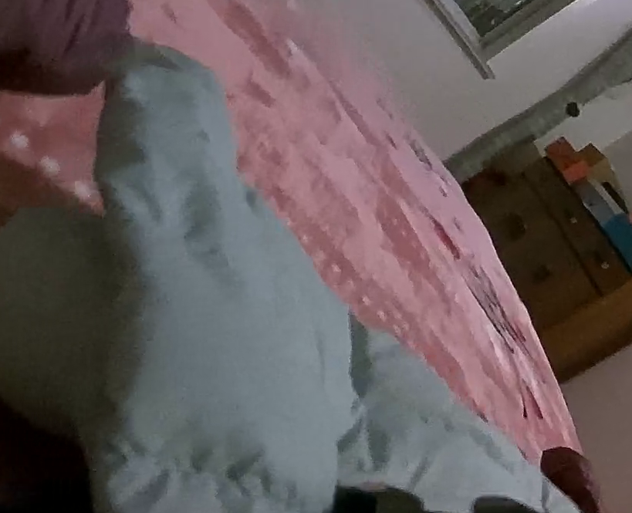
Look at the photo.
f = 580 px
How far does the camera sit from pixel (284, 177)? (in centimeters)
40.8 centimeters

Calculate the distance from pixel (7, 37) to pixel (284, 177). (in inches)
10.1 inches

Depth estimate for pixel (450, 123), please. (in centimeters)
242.9 centimeters

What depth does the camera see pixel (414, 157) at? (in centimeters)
106.3 centimeters

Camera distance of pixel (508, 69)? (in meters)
2.289 meters

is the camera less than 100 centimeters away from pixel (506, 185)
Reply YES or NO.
NO

